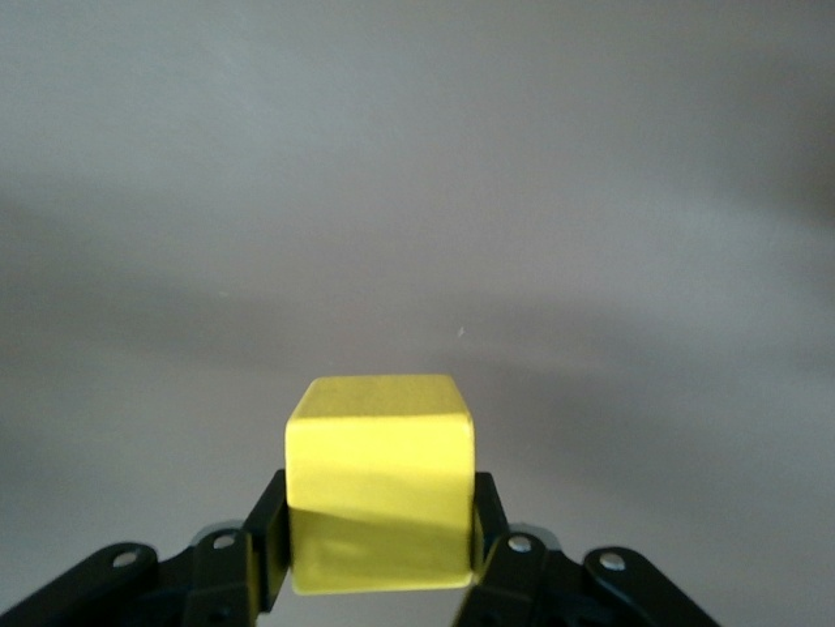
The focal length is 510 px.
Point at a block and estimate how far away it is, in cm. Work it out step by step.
Position in the image: (379, 447)
Edges: (288, 486), (474, 479)
Size in pixels = √((474 - 288)² + (486 - 479)²) = 186 px
Real size ≈ 5.0 cm
Distance from the camera = focal length × real size / size in pixels = 510 × 5.0 / 186 = 13.7 cm
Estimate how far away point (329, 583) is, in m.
0.14
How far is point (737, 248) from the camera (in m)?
0.33
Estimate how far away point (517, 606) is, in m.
0.09
